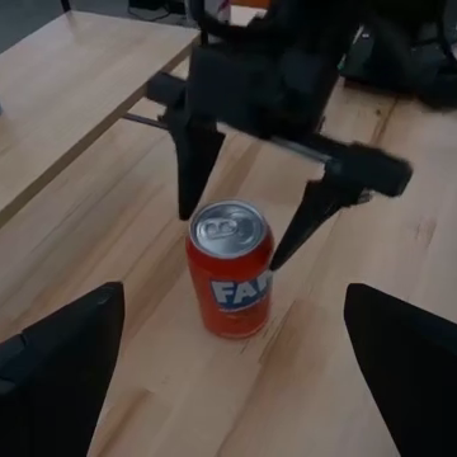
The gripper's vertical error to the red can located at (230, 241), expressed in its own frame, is 4.7 centimetres down.
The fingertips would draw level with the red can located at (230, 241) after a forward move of 16.7 centimetres.
